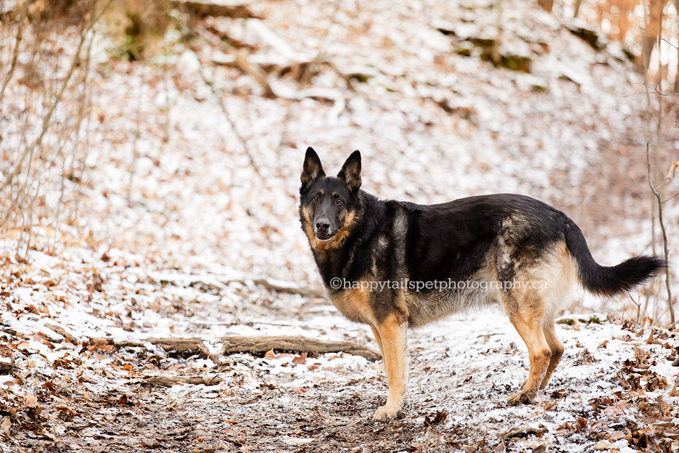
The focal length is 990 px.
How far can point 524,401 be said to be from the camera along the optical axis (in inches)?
359

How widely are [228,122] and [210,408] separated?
20541 millimetres

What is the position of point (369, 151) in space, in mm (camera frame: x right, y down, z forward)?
(967, -2411, 31935)

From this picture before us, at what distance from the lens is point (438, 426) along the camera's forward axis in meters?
8.90

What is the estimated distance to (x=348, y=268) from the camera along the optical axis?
1051cm

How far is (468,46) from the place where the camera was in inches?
1712

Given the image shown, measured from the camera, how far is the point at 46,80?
19211mm

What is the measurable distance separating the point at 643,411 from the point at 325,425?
3.23m

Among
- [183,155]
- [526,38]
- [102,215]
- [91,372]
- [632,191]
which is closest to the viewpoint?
[91,372]

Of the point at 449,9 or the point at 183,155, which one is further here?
the point at 449,9

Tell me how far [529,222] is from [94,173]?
1521 centimetres

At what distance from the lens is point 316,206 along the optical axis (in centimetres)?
1091

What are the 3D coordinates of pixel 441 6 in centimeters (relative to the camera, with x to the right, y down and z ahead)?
(492, -1062, 4796)

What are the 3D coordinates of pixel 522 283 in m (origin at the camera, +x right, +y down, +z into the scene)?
(1.75, 0.54, 9.51)

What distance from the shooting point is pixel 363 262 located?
10.4 metres

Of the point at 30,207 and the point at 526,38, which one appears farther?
the point at 526,38

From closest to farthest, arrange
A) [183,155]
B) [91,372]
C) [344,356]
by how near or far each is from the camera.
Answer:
[91,372] → [344,356] → [183,155]

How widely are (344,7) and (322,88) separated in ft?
29.8

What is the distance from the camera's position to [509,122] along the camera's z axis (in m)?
38.2

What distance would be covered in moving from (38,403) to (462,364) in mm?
5254

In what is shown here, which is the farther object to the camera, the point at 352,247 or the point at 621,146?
the point at 621,146

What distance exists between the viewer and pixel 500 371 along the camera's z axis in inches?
426

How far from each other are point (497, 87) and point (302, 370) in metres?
30.3
